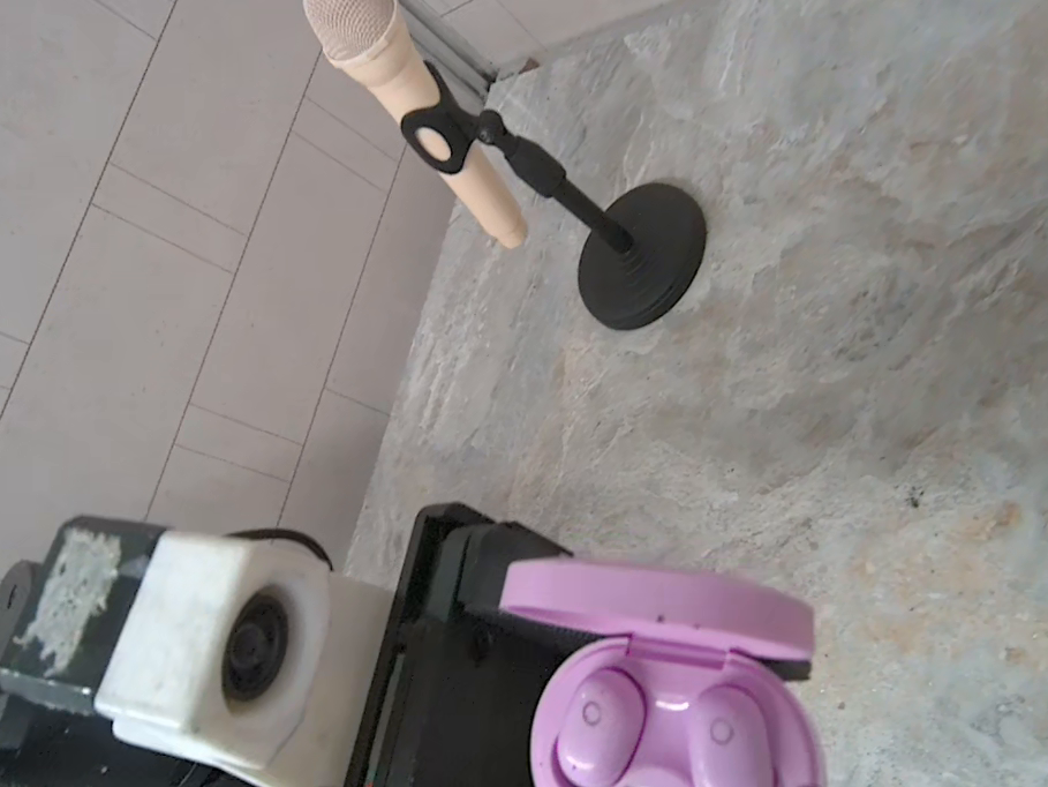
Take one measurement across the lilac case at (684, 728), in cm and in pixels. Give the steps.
Physical size ≈ 5.4 cm
Opposite edges: (532, 728), (812, 728)
Apparent size = 812 - 532 = 280 px
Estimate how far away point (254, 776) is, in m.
0.166
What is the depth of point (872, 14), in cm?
54.0
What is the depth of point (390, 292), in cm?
86.5
